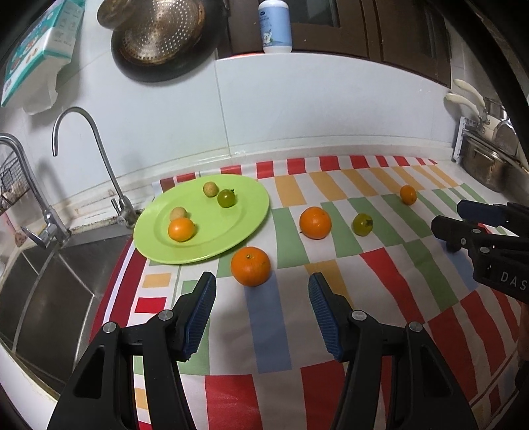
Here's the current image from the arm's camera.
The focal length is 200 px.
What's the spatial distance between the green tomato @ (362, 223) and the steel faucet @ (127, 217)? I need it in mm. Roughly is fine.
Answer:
Around 390 mm
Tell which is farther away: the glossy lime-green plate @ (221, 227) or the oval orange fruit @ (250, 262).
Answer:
The glossy lime-green plate
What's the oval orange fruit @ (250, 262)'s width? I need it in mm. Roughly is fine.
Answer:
Around 40 mm
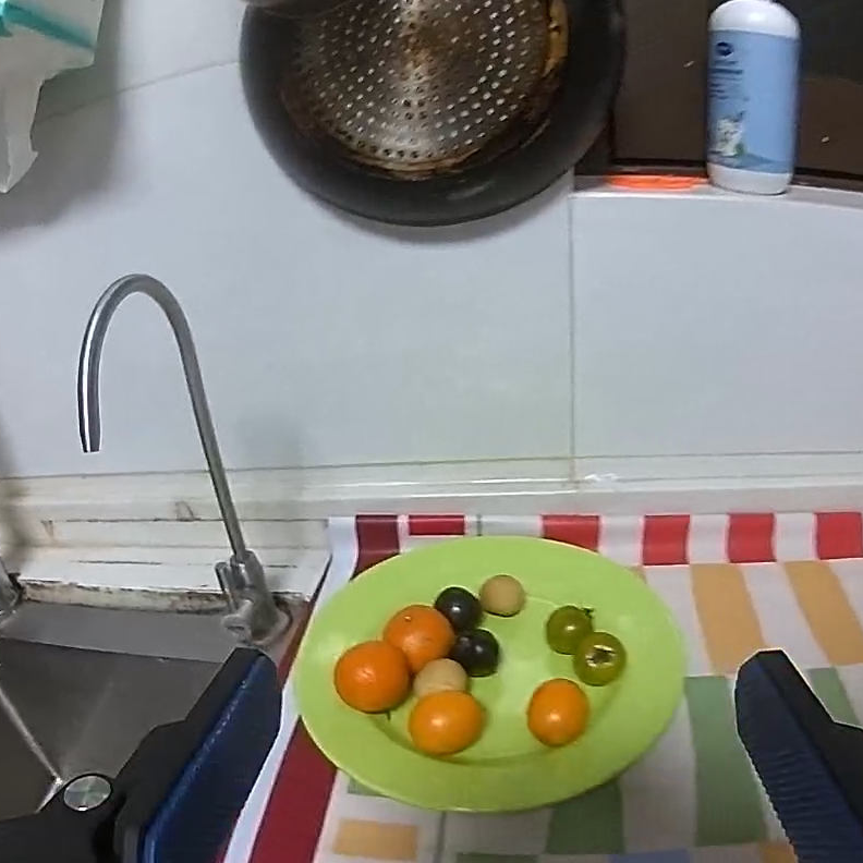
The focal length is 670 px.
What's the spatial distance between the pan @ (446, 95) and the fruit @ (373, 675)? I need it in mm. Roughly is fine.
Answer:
Around 310 mm
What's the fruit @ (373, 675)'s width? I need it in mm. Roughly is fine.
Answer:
Around 40 mm
